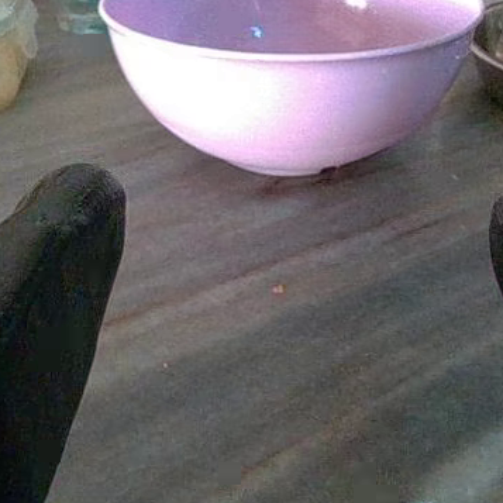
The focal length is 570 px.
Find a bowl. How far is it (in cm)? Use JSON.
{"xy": [293, 64], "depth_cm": 16.3}
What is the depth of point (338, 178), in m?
0.222
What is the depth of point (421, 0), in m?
0.256
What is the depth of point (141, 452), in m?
0.129
